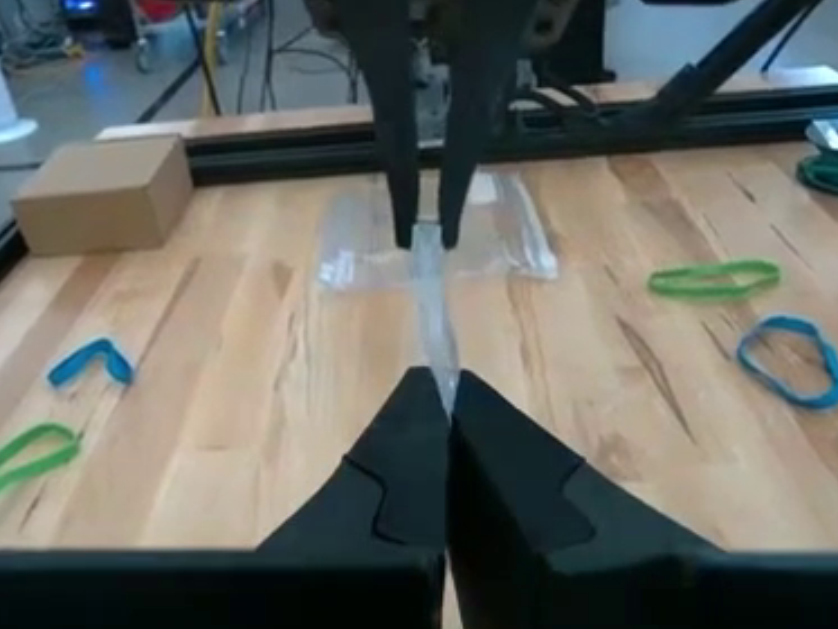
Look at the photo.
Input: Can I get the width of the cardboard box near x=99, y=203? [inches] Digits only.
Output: 5.2
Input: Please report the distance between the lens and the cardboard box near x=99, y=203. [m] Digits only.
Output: 0.529
